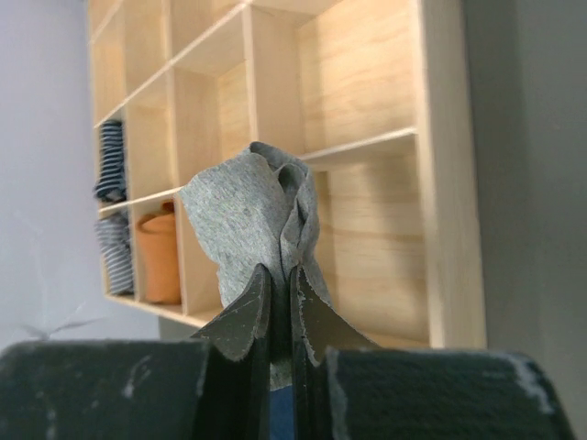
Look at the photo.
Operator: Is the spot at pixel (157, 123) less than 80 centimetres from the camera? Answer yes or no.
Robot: Yes.
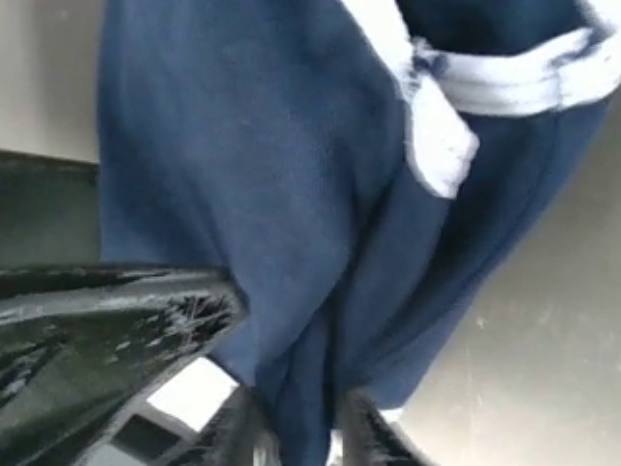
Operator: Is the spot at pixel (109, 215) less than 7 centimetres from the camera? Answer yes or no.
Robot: No.
